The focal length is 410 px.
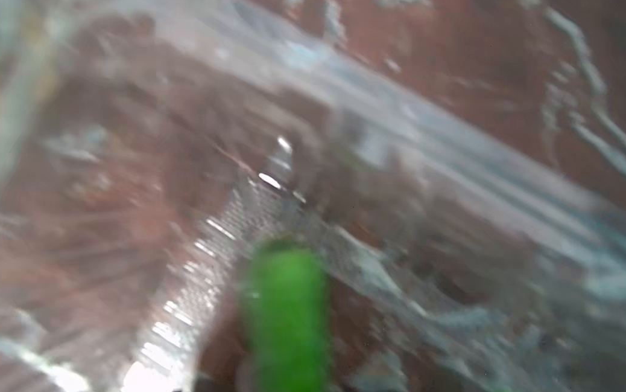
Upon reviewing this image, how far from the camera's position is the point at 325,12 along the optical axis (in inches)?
3.82

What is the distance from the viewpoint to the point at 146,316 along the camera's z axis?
10.1cm

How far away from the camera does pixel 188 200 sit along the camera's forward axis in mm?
100

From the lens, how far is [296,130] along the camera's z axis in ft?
0.323

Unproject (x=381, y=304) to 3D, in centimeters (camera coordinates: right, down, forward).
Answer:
(1.6, 2.4, 10.0)

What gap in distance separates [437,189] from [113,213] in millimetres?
80

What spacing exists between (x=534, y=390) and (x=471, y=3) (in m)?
0.085

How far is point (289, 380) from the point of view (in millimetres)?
98

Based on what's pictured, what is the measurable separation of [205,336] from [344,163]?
53 millimetres

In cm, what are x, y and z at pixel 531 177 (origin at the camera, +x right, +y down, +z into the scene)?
(5.0, -0.4, 9.8)

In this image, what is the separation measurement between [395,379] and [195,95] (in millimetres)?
81

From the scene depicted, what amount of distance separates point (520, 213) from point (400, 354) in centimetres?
4.2

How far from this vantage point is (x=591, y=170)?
0.098 metres

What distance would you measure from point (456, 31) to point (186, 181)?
0.239 ft

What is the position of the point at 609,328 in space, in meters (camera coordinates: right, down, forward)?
(0.067, 0.028, 0.100)

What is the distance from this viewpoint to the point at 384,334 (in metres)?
0.101

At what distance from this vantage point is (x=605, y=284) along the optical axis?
0.099 m

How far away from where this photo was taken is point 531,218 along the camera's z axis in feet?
0.324
